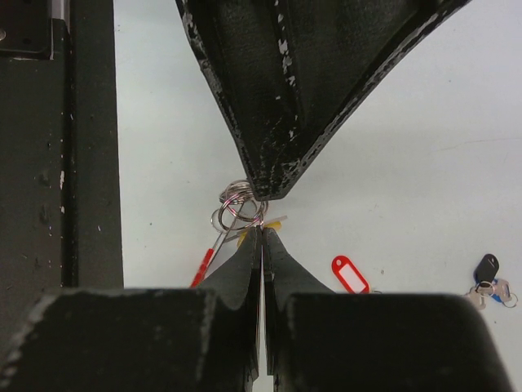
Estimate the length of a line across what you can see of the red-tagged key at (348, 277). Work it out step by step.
Actual size ≈ 2.2 cm
Edge pixels: (341, 283), (358, 270)
Apparent size = √((358 - 341)² + (283 - 270)²) = 21 px
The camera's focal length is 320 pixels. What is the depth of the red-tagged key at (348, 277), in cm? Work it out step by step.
Depth = focal length · actual size / apparent size = 320 · 2.2 / 21 = 33.5 cm
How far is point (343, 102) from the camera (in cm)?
9.5
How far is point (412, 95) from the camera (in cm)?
40.3
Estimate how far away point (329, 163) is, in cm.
34.1
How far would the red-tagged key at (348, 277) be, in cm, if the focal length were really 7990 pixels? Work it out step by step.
Depth = focal length · actual size / apparent size = 7990 · 2.2 / 21 = 837.0 cm
